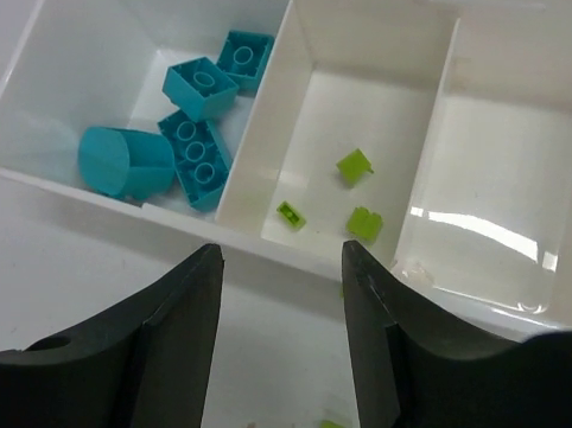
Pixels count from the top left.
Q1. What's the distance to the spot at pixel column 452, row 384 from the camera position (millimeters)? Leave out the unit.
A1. 47

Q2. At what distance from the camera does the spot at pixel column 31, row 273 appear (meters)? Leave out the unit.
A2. 0.332

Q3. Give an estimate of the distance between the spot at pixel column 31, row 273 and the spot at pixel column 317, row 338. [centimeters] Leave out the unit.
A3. 20.8

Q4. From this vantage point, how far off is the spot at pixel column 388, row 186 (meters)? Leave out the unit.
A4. 0.270

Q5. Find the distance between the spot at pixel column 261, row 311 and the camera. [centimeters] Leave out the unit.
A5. 28.1

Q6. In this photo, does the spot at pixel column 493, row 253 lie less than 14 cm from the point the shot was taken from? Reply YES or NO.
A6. NO

